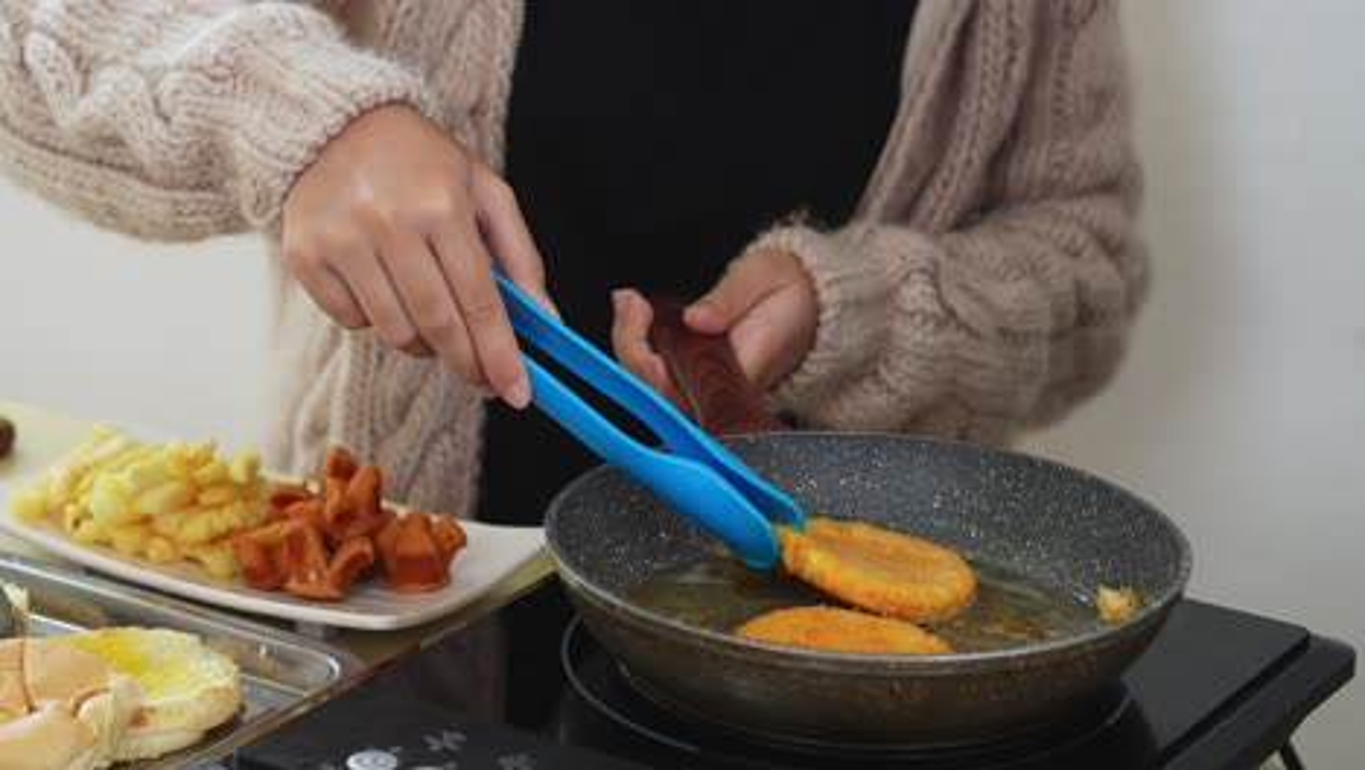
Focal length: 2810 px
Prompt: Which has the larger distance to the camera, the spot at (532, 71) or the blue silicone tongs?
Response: the spot at (532, 71)

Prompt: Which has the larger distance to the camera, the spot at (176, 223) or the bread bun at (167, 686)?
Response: the spot at (176, 223)

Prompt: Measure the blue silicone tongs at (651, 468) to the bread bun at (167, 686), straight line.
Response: roughly 0.22 meters

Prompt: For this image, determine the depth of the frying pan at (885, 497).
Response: roughly 1.26 meters

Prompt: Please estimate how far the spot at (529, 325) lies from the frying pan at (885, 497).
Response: roughly 0.18 meters

